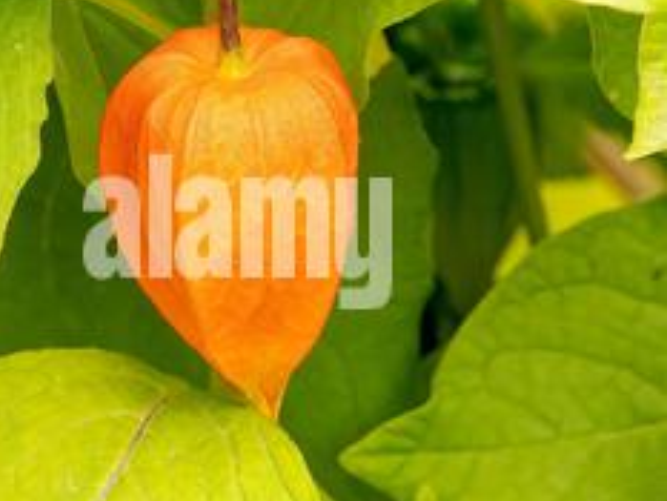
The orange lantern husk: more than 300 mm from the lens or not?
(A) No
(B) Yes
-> B
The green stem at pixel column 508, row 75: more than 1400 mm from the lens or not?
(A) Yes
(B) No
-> B
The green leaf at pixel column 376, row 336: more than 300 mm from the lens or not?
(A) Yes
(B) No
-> A
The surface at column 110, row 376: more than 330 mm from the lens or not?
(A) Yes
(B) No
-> A
